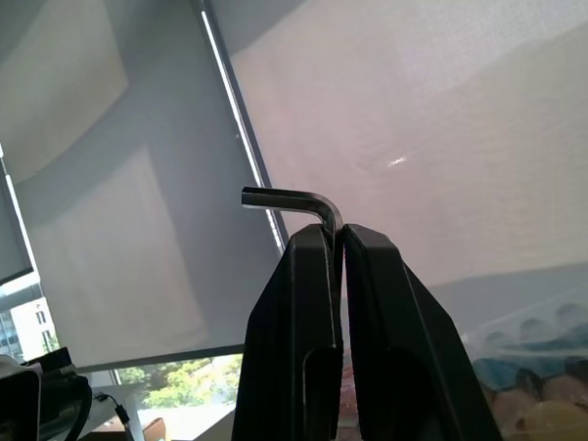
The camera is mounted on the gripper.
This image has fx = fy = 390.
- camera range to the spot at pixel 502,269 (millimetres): 627
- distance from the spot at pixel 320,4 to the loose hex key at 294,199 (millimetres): 694
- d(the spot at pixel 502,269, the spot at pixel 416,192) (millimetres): 184
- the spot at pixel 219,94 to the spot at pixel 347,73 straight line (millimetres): 281
